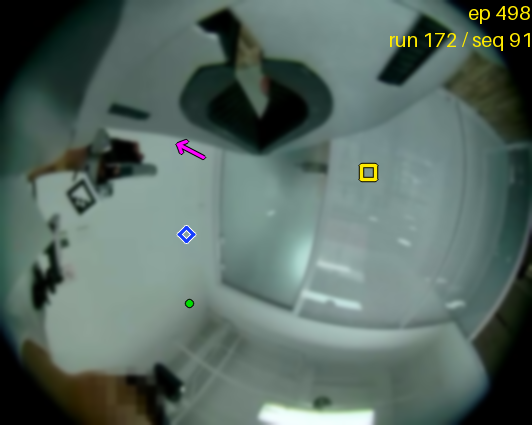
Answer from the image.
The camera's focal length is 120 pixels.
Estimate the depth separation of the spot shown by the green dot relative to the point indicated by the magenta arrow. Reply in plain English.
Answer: Roughly 0.383 m.
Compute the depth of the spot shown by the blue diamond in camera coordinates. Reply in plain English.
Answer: Roughly 1.145 m.
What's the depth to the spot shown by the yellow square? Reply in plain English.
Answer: Maybe 0.678 m.
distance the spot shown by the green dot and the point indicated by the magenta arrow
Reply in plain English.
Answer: I'd say 1.782 m.
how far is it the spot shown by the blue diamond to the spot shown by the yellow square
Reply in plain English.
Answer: They're about 1.624 m apart.
